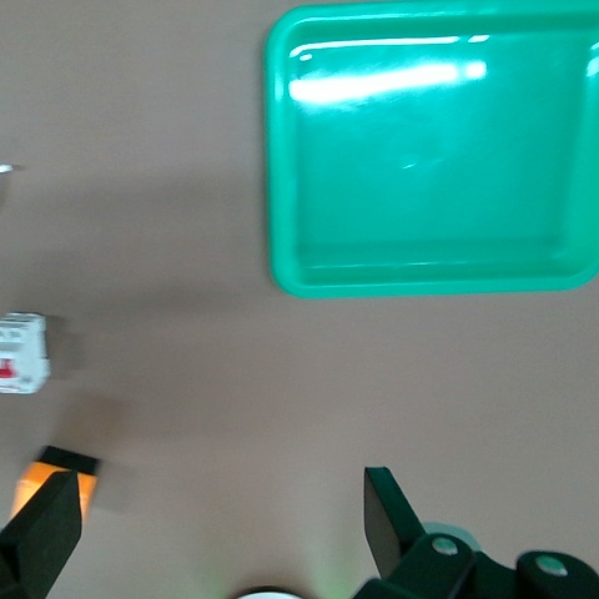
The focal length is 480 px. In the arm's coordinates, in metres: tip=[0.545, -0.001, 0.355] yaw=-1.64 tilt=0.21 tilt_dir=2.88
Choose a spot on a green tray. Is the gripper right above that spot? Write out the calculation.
Green tray: at (448, 137)
Spot straight below the gripper: (253, 248)
Offset right in the image ~ 0.190 m
Offset up in the image ~ 0.109 m
Image right, in the arm's axes = (cos(yaw), sin(yaw)) = (cos(-1.64), sin(-1.64)) = (-0.069, -0.998)
Image up, in the arm's axes = (-sin(yaw), cos(yaw)) = (0.998, -0.069)
Move = offset right * image right + offset up * image up = 0.190 * (-0.069, -0.998) + 0.109 * (0.998, -0.069) = (0.096, -0.197) m
New position = tip + move = (0.545, -0.001) + (0.096, -0.197) = (0.641, -0.198) m
Distance to move = sqrt(0.096**2 + (-0.197)**2) = 0.219 m
Lined up (within 0.02 m)? 0.219 >= 0.02, so no
